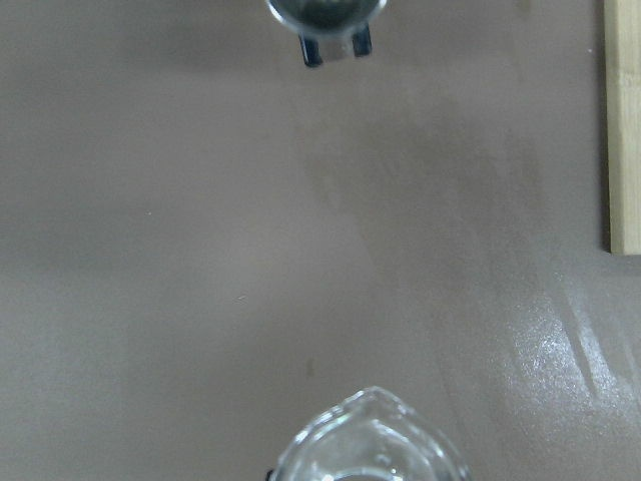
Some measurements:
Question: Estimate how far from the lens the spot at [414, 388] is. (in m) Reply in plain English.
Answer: The distance from the camera to the spot at [414, 388] is 0.393 m.

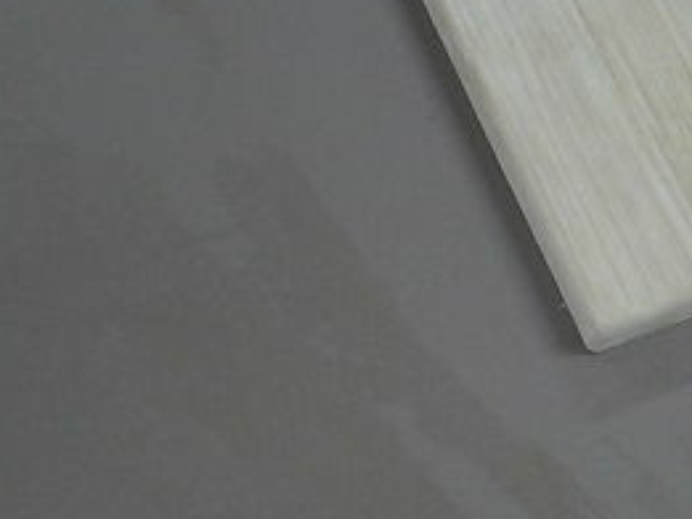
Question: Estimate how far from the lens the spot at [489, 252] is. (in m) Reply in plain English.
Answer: The distance from the camera to the spot at [489, 252] is 0.381 m.

